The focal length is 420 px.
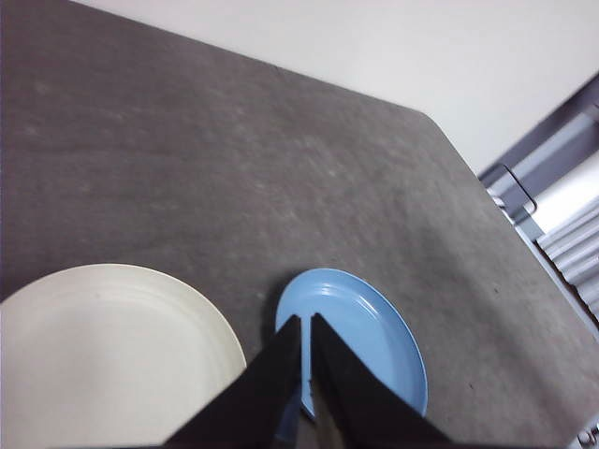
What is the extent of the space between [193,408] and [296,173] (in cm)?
38.8

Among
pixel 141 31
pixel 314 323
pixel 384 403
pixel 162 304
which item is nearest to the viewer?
pixel 384 403

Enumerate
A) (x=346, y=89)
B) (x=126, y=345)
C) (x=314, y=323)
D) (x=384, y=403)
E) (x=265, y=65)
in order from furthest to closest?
1. (x=346, y=89)
2. (x=265, y=65)
3. (x=126, y=345)
4. (x=314, y=323)
5. (x=384, y=403)

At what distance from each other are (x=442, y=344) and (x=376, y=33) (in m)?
0.635

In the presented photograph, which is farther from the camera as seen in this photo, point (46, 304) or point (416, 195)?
point (416, 195)

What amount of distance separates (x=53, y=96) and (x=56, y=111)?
0.082ft

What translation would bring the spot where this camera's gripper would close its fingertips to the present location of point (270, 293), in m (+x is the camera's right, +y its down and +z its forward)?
(-0.042, 0.047, 0.351)

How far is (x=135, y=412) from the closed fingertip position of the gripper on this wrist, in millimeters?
265

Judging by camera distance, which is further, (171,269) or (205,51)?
(205,51)

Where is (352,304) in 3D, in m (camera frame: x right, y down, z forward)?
(0.057, 0.100, 0.531)

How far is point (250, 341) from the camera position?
1.378ft

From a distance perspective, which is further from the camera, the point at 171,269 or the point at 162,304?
the point at 171,269

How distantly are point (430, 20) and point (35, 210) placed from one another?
84.7 centimetres

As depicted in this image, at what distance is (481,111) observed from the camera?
128.2 centimetres

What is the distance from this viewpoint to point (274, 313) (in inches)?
18.07

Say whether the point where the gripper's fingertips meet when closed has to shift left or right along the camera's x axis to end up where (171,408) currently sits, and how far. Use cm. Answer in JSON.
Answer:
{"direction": "left", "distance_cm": 10.8}

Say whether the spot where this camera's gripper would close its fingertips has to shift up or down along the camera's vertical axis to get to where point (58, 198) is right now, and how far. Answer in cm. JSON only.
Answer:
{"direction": "up", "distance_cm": 5.4}

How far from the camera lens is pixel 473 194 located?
103.0 cm

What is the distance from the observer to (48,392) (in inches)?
11.84

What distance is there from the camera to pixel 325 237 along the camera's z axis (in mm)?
596

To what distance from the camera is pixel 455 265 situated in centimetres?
76.0

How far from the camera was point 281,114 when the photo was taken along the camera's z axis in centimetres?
73.6

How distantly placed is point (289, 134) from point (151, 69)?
0.230 metres

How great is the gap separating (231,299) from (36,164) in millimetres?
227

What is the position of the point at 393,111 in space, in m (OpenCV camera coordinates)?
(0.217, -0.284, 1.067)

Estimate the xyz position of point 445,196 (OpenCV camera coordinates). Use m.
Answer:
(0.301, -0.061, 0.921)

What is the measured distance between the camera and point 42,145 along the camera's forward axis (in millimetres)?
423
